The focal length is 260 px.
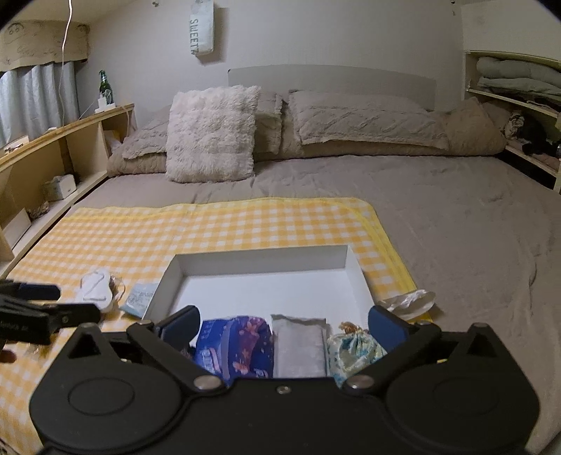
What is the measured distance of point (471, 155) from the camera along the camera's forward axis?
3.229ft

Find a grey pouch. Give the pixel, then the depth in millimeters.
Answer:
(298, 345), 308 millimeters

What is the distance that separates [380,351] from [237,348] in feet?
0.533

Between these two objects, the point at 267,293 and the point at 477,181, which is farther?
the point at 477,181

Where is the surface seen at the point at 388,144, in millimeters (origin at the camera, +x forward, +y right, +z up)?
(965, 421, 409)

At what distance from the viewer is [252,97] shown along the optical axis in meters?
0.817

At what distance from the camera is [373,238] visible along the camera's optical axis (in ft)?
1.758

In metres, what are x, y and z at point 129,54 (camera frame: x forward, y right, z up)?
(0.937, -0.844, 1.020)

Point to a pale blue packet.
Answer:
(140, 298)

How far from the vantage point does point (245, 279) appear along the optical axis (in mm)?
449

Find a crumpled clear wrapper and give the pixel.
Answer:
[409,301]

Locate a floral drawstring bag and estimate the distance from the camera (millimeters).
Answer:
[352,348], 272 millimeters

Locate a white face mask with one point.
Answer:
(95, 289)

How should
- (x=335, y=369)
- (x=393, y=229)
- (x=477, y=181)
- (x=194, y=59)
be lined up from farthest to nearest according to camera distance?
1. (x=194, y=59)
2. (x=477, y=181)
3. (x=393, y=229)
4. (x=335, y=369)

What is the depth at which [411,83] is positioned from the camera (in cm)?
112.2

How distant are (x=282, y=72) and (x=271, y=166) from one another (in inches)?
22.86

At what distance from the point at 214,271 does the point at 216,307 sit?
8.3 centimetres

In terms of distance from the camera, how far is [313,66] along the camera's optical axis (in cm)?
108.6

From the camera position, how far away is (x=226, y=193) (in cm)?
77.1

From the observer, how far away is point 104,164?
3.148 feet

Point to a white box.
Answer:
(261,254)

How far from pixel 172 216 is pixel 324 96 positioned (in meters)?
0.845
